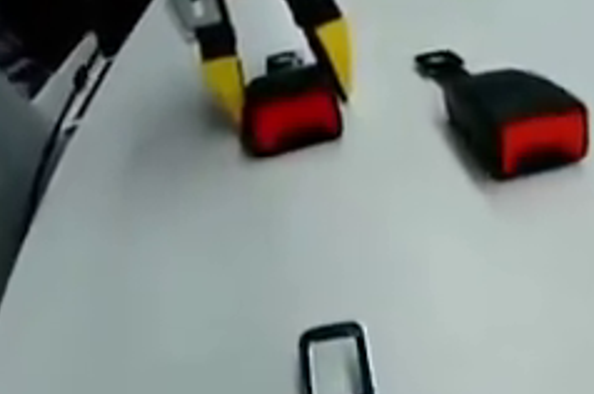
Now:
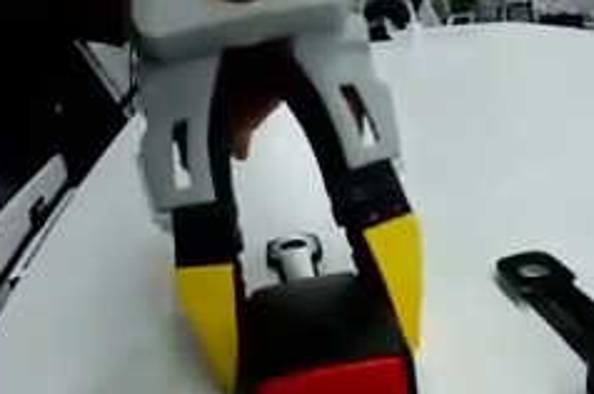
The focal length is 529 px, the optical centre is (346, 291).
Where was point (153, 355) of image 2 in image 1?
[193, 126]
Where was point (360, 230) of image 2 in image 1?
[313, 29]
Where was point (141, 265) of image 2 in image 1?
[181, 85]
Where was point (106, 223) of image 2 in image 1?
[150, 66]
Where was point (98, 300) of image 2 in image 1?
[152, 107]
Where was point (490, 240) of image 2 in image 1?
[421, 51]
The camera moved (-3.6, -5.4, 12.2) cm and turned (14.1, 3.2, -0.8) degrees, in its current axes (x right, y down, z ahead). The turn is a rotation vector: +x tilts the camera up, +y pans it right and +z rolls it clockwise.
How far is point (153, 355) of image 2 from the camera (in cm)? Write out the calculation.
In image 1: (193, 126)
Lens distortion: too large to triangulate
Estimated depth: about 20.9 cm
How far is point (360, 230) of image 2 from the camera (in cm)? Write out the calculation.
In image 1: (313, 29)
Lens distortion: too large to triangulate
Estimated depth: about 18.0 cm
